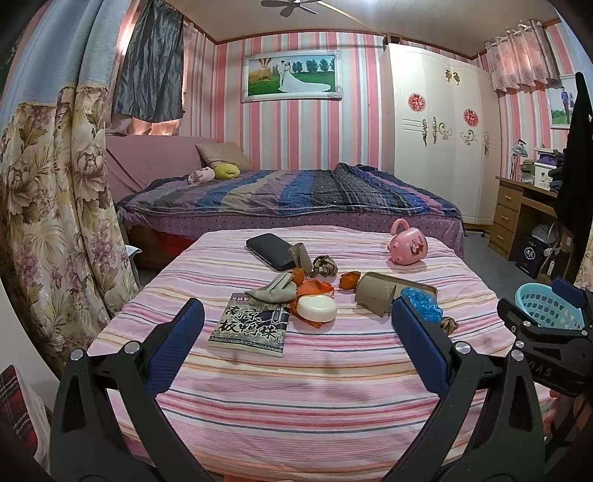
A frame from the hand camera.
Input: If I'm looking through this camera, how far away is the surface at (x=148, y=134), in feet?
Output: about 5.3 ft
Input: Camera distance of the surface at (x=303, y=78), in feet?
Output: about 8.2 ft
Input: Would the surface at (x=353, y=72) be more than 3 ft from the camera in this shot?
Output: yes
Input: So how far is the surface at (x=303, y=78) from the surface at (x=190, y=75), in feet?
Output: about 4.8 ft
